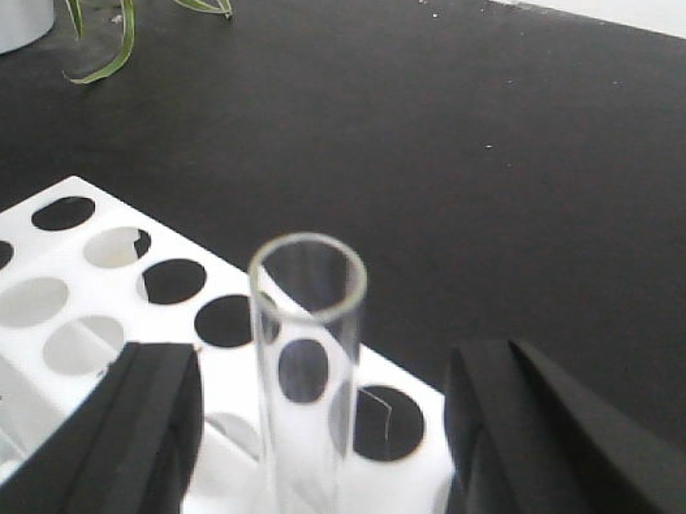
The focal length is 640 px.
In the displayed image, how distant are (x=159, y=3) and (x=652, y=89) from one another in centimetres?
48.2

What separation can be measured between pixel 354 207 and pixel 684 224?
199mm

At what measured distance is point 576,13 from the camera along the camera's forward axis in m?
0.640

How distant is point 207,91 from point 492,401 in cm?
46.4

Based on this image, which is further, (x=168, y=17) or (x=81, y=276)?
(x=168, y=17)

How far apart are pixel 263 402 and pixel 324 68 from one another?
0.473 m

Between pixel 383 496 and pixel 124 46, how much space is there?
18.61 inches

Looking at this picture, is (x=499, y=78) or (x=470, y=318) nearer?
(x=470, y=318)

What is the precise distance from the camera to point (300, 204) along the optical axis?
0.405 metres

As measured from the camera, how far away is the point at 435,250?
376 millimetres

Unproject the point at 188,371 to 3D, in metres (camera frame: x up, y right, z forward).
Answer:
(-0.018, -0.025, 0.103)

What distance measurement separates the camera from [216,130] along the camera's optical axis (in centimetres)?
47.1

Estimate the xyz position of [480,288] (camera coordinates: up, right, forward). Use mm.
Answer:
(-17, 75, 355)

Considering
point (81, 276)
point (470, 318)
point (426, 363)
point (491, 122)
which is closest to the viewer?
point (81, 276)

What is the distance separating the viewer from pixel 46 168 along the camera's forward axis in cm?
43.0

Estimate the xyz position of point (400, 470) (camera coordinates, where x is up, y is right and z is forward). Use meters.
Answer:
(-0.055, 0.015, 0.170)

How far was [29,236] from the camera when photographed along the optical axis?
233mm

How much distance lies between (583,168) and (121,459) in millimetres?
418

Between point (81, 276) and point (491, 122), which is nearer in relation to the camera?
point (81, 276)

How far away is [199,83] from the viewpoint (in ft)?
1.726

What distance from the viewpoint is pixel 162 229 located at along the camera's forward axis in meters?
0.238

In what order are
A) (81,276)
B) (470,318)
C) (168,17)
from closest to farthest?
(81,276) → (470,318) → (168,17)

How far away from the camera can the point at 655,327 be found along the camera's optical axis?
33.8cm
